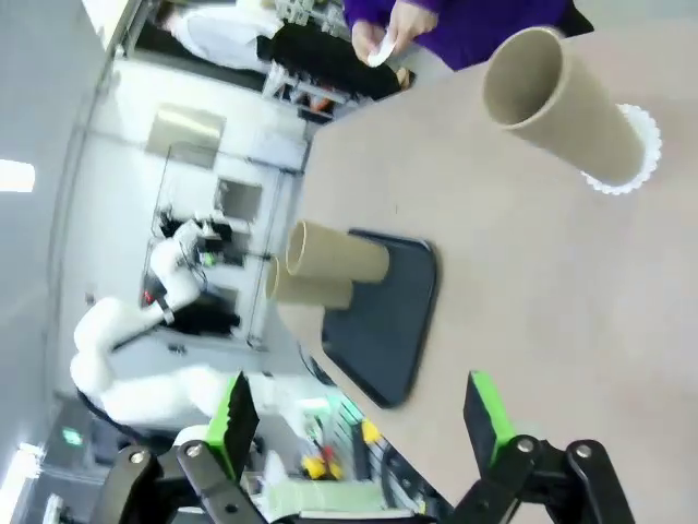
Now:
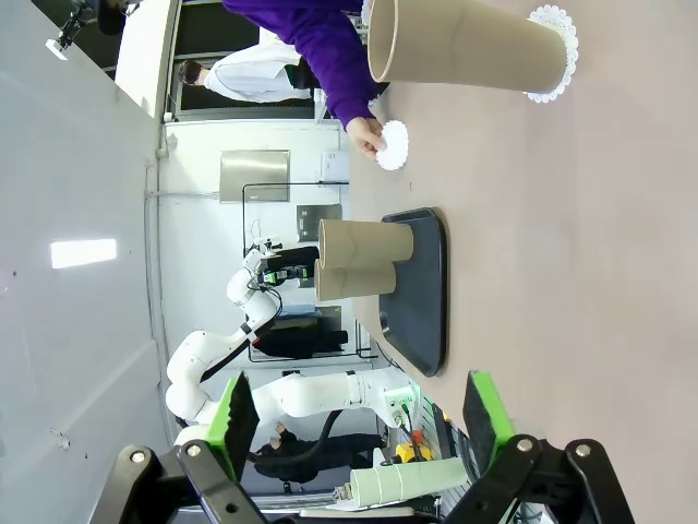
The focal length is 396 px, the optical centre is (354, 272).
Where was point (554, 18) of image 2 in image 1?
[641, 121]
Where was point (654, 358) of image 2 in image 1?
[657, 447]
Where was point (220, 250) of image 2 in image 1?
[133, 204]
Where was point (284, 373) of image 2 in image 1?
[170, 348]
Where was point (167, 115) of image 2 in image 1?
[119, 50]
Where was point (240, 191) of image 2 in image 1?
[167, 147]
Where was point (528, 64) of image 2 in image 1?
[619, 162]
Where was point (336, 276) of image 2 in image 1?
[294, 281]
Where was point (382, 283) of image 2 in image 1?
[335, 298]
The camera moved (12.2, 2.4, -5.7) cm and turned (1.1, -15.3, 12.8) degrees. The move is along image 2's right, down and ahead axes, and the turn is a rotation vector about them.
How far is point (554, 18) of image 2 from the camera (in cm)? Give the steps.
Same point in image 1: (641, 121)
Lens distortion: too large to triangulate
Depth ≈ 27.2 cm
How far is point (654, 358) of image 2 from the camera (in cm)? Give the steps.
Same point in image 1: (657, 447)
Lens distortion: too large to triangulate
Depth ≈ 20.9 cm
